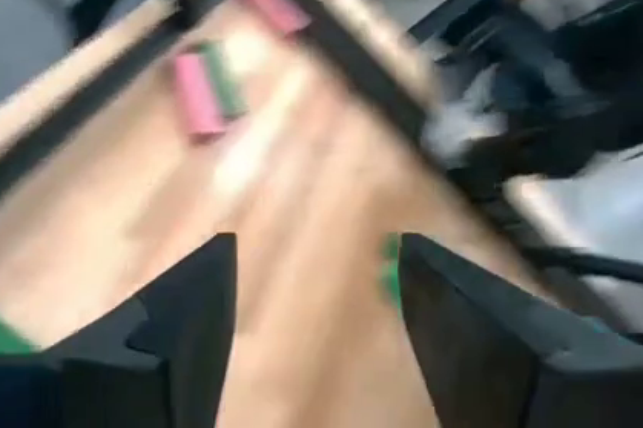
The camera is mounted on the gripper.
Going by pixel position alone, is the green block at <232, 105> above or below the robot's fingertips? In the 2D image, the green block at <232, 105> is above the robot's fingertips.
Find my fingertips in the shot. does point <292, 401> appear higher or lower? Point <292, 401> is lower in the shot.
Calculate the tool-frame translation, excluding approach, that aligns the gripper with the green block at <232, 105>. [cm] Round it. It's 5 cm to the left and 4 cm down in the gripper's frame.
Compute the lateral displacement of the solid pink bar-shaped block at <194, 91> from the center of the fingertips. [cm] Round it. Maybe 8 cm to the left.
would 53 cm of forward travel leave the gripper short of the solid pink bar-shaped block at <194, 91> Nope.
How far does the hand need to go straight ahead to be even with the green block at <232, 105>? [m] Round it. Approx. 0.32 m.
